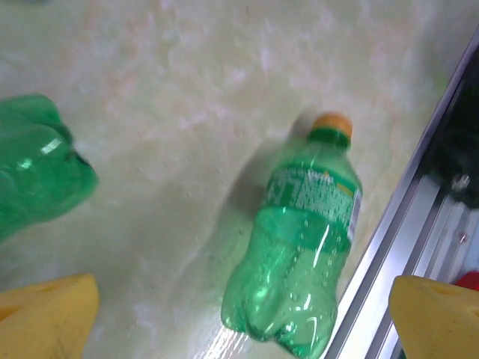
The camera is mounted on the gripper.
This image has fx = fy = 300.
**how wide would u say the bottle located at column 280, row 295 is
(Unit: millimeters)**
Just about 56 mm.

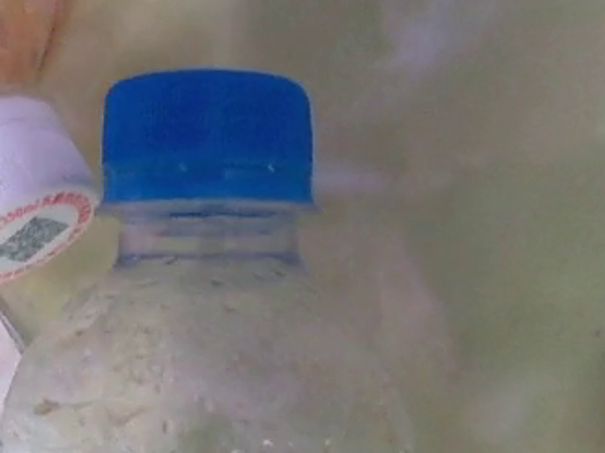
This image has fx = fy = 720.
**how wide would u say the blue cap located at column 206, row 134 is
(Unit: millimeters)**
Just about 17 mm.

